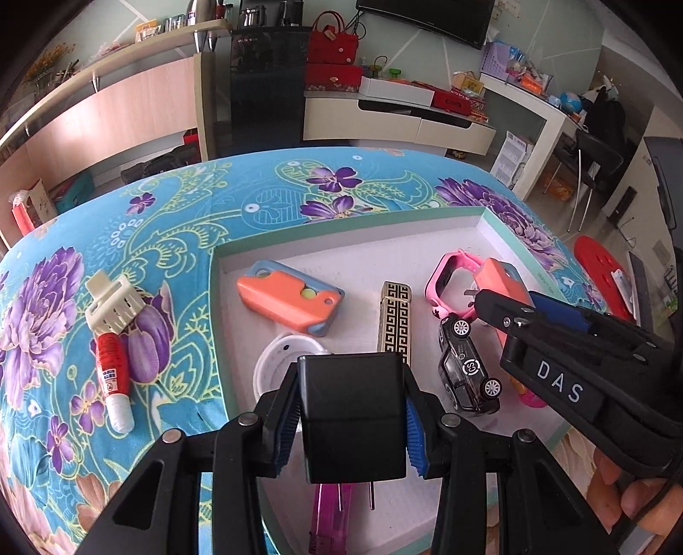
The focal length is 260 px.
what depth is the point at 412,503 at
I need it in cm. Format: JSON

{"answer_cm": 11.8}

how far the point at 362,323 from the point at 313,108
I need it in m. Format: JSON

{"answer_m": 1.198}

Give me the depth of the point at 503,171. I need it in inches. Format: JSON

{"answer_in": 53.5}

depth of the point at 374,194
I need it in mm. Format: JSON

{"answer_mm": 287}

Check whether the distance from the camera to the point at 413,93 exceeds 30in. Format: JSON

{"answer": true}

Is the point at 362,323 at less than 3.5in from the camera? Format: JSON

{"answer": false}

